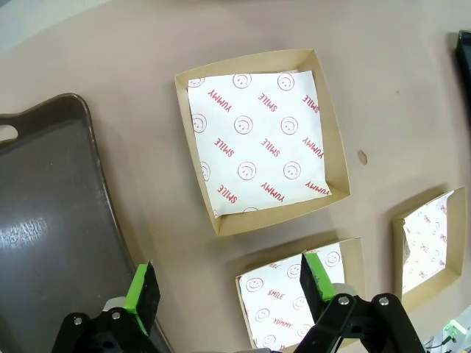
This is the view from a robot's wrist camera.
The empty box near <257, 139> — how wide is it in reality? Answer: 138mm
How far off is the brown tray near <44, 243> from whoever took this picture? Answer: 236mm
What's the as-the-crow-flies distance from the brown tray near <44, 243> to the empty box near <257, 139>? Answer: 254mm
